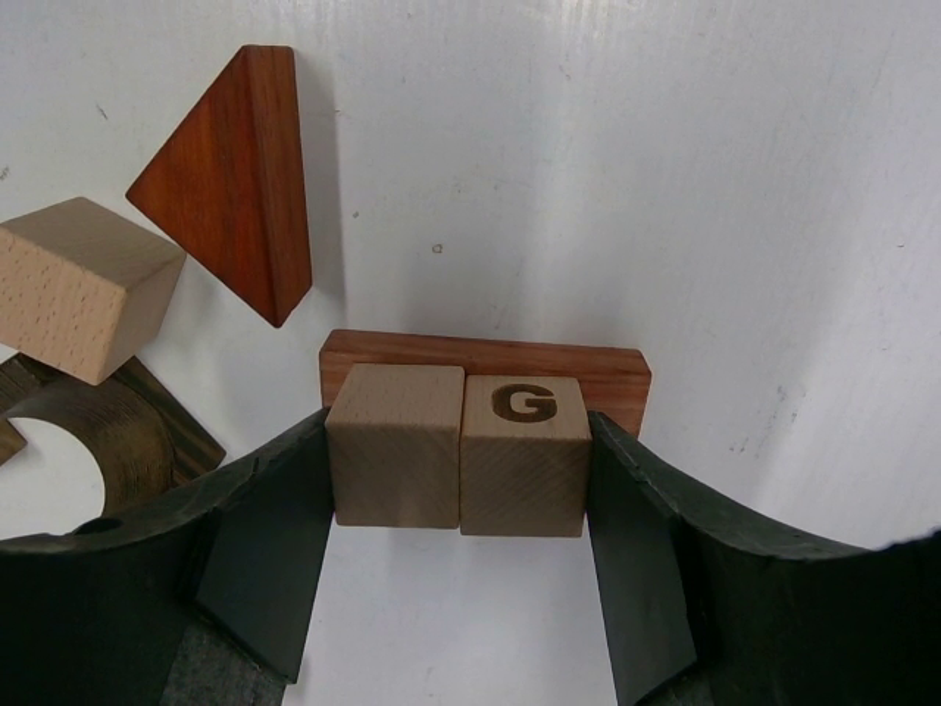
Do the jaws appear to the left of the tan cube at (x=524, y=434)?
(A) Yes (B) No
A
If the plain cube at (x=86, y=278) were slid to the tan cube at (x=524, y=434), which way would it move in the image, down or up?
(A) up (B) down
B
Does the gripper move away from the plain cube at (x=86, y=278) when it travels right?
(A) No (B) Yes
B
